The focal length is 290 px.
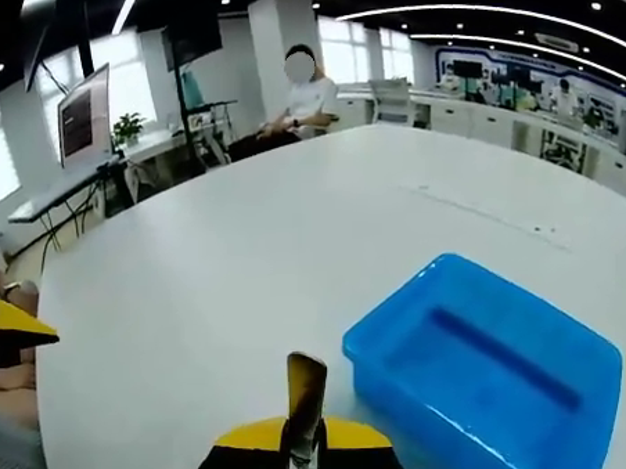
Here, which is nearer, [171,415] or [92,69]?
[171,415]

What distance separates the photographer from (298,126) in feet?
6.43

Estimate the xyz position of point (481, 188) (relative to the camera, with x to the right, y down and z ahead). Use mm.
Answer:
(298, -90, 457)

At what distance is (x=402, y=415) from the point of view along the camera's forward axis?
13.3 cm

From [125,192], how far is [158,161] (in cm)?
182.6

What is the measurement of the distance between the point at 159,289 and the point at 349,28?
19.330 ft

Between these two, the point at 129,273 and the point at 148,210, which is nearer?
the point at 129,273

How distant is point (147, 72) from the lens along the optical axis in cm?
320.2

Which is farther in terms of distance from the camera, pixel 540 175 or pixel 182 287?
pixel 540 175

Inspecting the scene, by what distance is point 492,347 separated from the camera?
0.18 metres

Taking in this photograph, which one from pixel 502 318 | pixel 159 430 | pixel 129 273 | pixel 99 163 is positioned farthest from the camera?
pixel 99 163

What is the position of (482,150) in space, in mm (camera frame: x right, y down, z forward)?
(475, -253, 704)

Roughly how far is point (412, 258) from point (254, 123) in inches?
180.20

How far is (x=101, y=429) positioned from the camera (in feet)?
0.46

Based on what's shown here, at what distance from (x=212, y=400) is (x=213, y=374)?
24mm

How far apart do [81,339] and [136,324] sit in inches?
3.05

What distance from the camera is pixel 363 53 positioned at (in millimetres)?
4895

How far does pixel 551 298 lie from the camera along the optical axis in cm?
21.8

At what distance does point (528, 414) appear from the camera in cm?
12.8

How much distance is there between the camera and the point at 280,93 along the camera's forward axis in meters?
3.56

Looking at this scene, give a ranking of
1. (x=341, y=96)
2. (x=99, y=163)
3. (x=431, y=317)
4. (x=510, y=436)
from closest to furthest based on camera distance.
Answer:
(x=510, y=436) < (x=431, y=317) < (x=99, y=163) < (x=341, y=96)

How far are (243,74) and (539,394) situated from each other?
15.804 ft

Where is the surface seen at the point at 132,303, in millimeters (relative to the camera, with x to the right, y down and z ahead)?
(-200, 71, 273)
